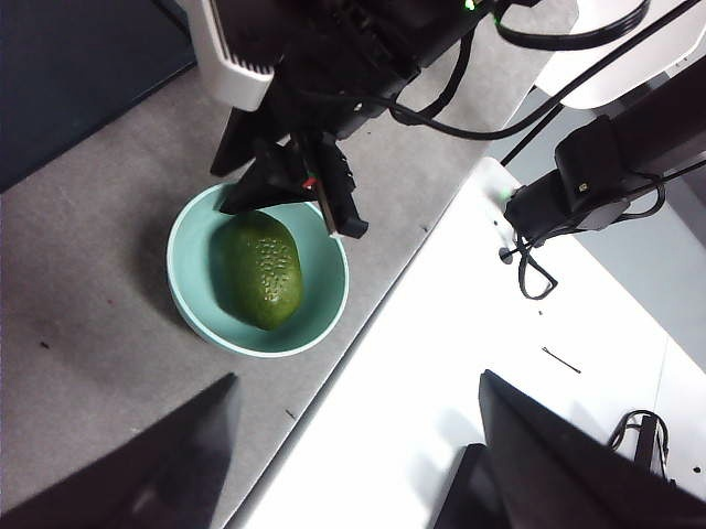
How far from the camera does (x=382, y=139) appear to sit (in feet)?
1.638

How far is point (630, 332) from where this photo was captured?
0.603 metres

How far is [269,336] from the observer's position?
34.2 centimetres

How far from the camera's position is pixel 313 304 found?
0.360 meters

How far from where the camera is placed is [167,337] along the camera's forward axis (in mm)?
333

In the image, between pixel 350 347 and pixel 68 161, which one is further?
pixel 350 347

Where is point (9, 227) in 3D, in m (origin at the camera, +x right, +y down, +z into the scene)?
(-0.214, -0.023, 0.306)

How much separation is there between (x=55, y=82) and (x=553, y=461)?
0.392 meters

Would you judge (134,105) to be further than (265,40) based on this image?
Yes

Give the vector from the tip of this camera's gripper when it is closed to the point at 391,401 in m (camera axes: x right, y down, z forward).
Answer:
(0.023, 0.081, 0.281)

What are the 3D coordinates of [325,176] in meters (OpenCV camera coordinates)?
(-0.019, -0.048, 0.269)

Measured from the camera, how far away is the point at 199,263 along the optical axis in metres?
0.351

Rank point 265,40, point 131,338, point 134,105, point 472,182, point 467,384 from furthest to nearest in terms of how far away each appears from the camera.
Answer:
point 472,182
point 467,384
point 134,105
point 131,338
point 265,40

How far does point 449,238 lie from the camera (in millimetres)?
500

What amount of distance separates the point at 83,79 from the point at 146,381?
0.716 ft

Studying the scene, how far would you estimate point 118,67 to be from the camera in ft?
1.230

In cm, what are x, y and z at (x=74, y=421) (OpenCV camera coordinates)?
(-16.5, 9.0, 29.0)

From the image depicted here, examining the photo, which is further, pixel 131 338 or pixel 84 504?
pixel 131 338

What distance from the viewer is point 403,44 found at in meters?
0.227

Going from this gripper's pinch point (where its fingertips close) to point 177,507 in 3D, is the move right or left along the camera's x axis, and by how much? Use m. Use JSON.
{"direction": "left", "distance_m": 0.034}

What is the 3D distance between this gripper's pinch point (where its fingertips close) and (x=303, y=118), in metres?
0.185

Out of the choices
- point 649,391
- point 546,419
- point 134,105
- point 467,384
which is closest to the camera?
point 546,419

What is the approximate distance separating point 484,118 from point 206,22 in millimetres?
461

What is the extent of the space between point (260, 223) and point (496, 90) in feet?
1.388

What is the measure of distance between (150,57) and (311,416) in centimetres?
30.1

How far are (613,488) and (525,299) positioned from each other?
0.475m

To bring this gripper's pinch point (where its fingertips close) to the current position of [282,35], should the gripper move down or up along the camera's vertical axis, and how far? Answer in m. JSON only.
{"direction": "up", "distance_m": 0.129}
